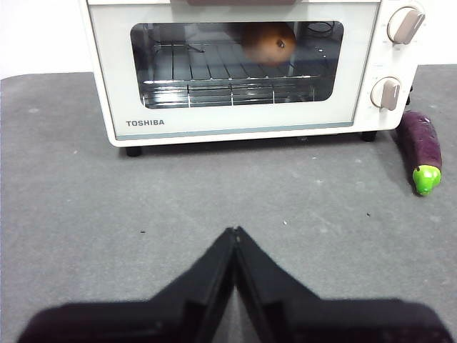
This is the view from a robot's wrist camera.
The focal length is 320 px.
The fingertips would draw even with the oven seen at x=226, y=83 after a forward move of 266 mm.
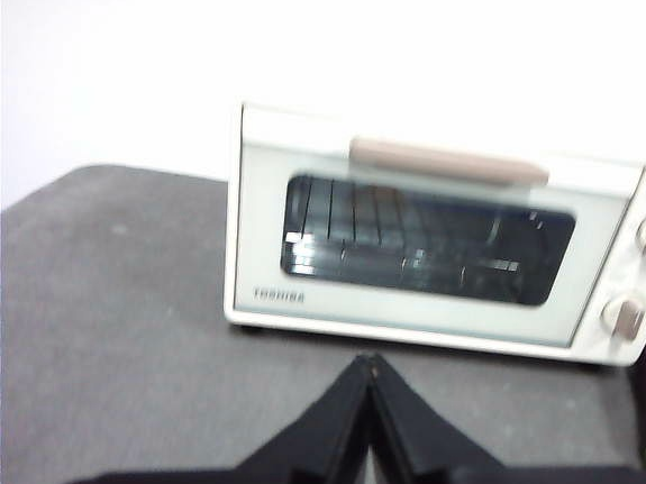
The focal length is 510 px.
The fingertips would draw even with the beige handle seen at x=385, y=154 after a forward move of 241 mm.
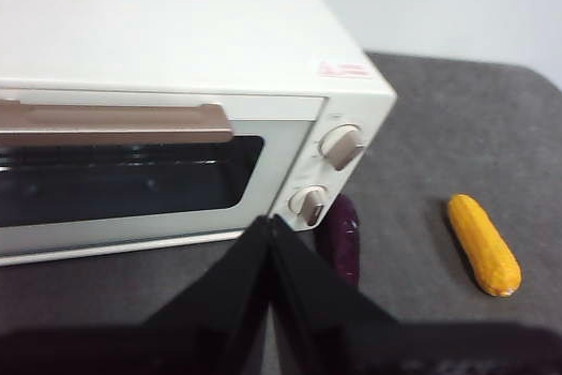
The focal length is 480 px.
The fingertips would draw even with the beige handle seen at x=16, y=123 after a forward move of 137 mm.
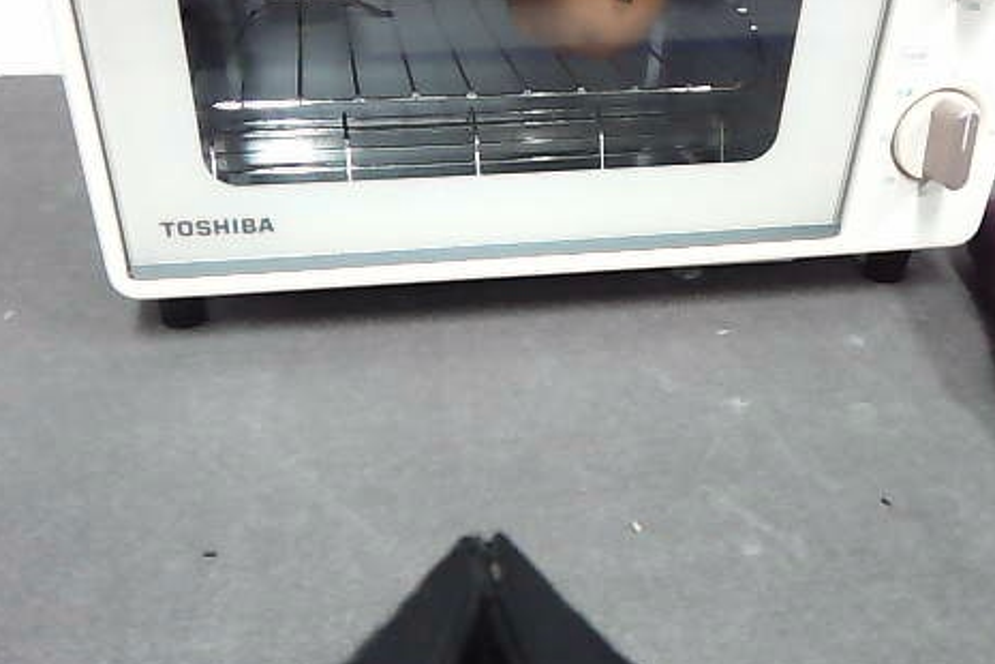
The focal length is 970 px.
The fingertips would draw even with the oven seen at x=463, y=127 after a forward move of 268 mm.
